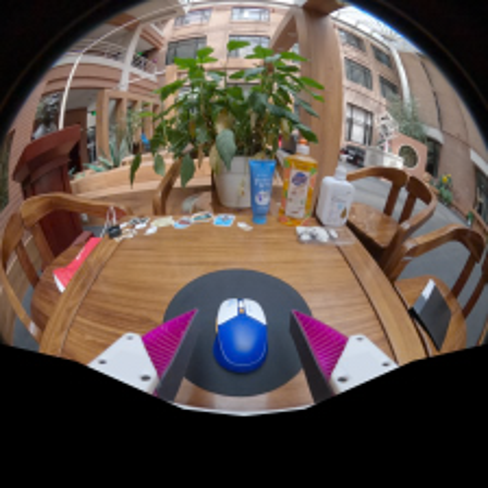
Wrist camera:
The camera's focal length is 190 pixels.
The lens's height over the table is 9.0 inches.
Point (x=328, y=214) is 1.5 inches above the table.
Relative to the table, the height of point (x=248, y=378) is 0.0 inches.
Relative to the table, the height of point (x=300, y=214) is 1.4 inches.
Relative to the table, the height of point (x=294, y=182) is 4.6 inches.
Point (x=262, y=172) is 5.2 inches above the table.
